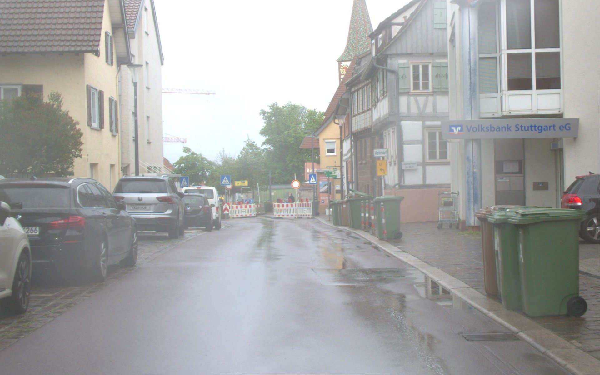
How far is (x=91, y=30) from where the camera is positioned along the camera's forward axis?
39269 mm

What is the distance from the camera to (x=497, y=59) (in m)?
28.3

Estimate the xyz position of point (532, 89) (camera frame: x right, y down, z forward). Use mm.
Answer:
(6006, -2394, 27419)

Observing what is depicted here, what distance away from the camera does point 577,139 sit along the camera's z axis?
88.7ft

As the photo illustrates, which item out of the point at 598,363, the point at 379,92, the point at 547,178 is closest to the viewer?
the point at 598,363

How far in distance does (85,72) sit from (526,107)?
18.2 m

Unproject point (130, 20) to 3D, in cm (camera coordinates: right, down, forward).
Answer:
(-720, -699, 4615)

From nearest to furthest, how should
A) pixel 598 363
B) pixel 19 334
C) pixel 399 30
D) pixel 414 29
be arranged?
pixel 598 363 → pixel 19 334 → pixel 414 29 → pixel 399 30

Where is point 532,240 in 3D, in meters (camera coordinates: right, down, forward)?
(2.33, 0.56, 10.62)

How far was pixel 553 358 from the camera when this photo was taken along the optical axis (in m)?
8.67

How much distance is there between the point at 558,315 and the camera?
10.6 meters

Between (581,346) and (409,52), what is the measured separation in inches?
1281

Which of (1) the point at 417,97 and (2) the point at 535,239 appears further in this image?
(1) the point at 417,97

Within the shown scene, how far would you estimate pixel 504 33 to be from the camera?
92.8 ft

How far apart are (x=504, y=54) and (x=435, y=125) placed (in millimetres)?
14249

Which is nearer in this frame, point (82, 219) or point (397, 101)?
point (82, 219)

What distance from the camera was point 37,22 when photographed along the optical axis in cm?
3943

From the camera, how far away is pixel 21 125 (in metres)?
30.7

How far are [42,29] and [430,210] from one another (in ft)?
53.6

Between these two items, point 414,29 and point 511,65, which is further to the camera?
point 414,29

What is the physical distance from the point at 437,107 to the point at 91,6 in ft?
45.7

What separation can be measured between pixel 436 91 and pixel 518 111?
1502 cm

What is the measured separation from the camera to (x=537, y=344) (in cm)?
950
